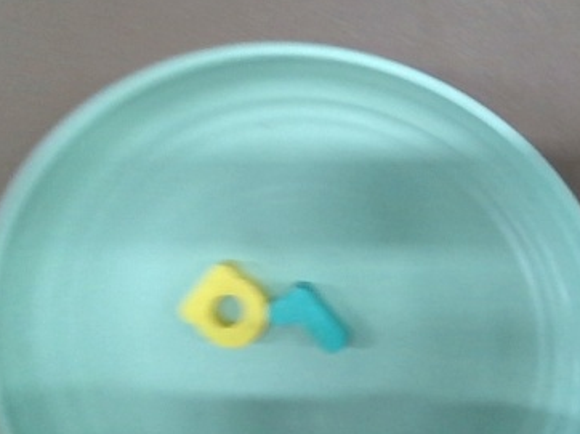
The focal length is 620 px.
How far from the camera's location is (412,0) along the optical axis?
184 mm

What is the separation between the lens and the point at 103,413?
218 mm

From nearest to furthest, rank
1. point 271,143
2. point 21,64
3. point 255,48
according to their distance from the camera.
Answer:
point 255,48 → point 271,143 → point 21,64

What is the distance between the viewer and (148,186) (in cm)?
19.9

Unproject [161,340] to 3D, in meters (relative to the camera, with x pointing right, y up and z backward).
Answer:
(-0.043, -0.042, -0.213)

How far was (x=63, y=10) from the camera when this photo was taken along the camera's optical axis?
0.672 ft

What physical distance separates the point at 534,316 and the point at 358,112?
81 millimetres

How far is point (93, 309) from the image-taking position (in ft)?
0.70

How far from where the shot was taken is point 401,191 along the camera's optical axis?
0.614 feet

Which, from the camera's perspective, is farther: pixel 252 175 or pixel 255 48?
pixel 252 175

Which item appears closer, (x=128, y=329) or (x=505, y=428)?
(x=505, y=428)

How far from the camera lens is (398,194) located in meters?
0.19

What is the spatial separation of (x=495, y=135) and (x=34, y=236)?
0.14 m

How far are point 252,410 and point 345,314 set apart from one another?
0.05 meters

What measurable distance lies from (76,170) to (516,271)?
5.27 inches

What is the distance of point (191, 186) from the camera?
0.654ft

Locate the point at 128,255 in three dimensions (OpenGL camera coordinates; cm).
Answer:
(-5.1, -1.3, -20.8)

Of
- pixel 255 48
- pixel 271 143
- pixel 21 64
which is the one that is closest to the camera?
pixel 255 48

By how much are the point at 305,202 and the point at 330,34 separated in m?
0.05

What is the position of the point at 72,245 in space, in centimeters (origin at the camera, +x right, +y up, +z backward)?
(-6.7, -0.9, -20.4)

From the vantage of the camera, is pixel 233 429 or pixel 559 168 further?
pixel 233 429

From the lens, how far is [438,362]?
19.7cm

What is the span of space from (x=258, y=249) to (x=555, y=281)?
92mm
